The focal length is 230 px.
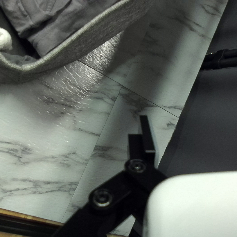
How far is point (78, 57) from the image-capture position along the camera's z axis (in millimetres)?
352

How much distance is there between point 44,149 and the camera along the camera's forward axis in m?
0.391

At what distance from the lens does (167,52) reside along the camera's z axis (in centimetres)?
47.9

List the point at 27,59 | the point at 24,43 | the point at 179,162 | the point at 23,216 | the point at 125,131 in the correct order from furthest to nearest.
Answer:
the point at 179,162 → the point at 125,131 → the point at 23,216 → the point at 24,43 → the point at 27,59

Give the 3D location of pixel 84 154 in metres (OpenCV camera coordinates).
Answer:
(-0.063, 0.066, 0.423)

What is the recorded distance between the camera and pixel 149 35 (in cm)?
45.7

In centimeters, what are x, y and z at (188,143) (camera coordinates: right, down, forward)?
(14.7, 5.2, 49.1)

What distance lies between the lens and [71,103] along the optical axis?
15.87 inches

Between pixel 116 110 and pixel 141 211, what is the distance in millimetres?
337

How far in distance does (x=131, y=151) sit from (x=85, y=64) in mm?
312

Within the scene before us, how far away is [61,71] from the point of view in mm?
390

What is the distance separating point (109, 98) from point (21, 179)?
0.669ft

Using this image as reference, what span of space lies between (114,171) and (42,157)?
14.1 centimetres

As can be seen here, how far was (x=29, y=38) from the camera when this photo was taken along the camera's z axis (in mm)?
320

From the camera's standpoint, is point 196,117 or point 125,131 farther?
point 196,117

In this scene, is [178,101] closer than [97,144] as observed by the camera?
No

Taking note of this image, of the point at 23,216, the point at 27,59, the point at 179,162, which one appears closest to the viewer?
the point at 27,59

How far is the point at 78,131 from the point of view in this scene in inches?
16.28

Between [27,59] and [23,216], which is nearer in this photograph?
[27,59]

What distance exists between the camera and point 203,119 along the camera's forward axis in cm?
48.3

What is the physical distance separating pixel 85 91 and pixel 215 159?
26.7 centimetres

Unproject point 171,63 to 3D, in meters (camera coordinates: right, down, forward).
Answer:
(0.110, -0.116, 0.485)

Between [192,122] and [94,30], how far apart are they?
1.006 ft
